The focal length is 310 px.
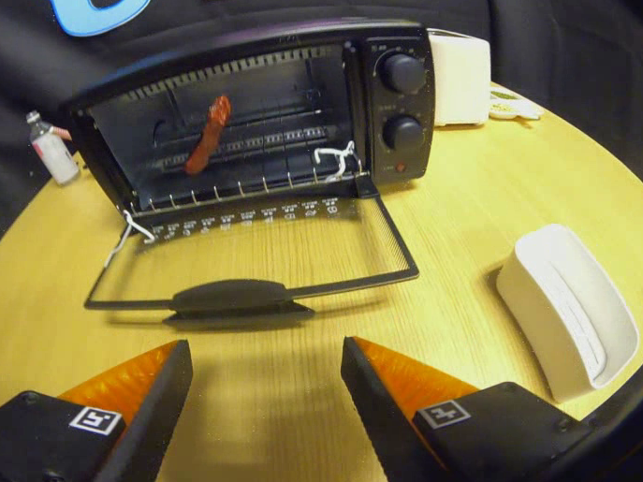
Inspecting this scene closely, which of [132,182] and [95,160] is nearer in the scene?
[95,160]

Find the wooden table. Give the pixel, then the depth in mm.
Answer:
[476,218], 286 mm

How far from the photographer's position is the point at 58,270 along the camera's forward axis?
279 mm

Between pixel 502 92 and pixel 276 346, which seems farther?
pixel 502 92

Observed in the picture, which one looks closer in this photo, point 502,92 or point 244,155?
point 244,155

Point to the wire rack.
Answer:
(253, 143)

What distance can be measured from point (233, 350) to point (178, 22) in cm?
81.0

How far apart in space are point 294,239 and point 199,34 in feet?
2.235

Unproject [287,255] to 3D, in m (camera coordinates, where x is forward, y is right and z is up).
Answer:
(0.277, -0.030, -0.016)

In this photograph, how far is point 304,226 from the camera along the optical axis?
30.1 cm

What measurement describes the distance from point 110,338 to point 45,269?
19.7cm

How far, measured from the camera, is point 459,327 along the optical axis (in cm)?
20.8

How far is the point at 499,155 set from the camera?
1.203ft

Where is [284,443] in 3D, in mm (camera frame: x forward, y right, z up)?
(156, -15, -151)

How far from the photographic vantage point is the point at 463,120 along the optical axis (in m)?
0.404

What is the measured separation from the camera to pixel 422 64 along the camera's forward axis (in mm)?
204

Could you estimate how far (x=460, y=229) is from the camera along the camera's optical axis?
0.279 m

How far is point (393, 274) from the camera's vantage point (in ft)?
0.700

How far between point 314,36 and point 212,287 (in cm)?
23.0
